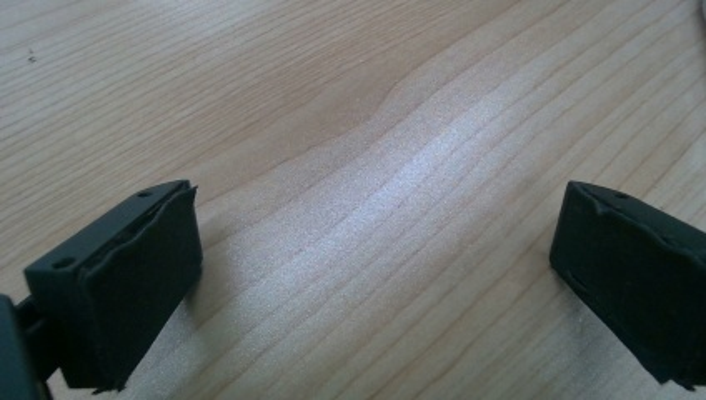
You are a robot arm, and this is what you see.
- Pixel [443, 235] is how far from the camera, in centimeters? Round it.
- Approximately 10 centimeters.
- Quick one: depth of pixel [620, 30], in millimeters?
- Approximately 131 millimeters.
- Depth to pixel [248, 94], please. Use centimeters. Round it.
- Approximately 12 centimeters.
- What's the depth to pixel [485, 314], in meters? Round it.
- Approximately 0.09 meters.
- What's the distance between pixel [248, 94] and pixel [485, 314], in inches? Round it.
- Approximately 4 inches.
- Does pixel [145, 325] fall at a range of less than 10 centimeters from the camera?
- Yep.
